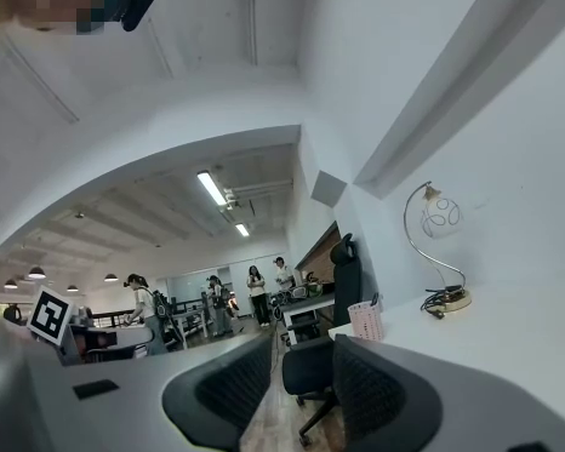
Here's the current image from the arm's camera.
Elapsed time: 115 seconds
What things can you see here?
Desk lamp, office chair, pink basket, white table, black-and-white marker, people, ceiling lights, gripper

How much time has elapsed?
115 seconds

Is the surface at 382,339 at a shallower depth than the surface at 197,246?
Yes.

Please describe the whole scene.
This is a wide, distorted view of a bright white workspace with a broad arch and lit ceiling lights. A white table with a curved-neck lamp and a pink basket is on the right, next to a black office chair. People stand among desks and equipment in the background, and dark gripper fingers show at the bottom.

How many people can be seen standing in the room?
Four people

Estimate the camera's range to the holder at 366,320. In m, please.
Approximately 0.40 meters.

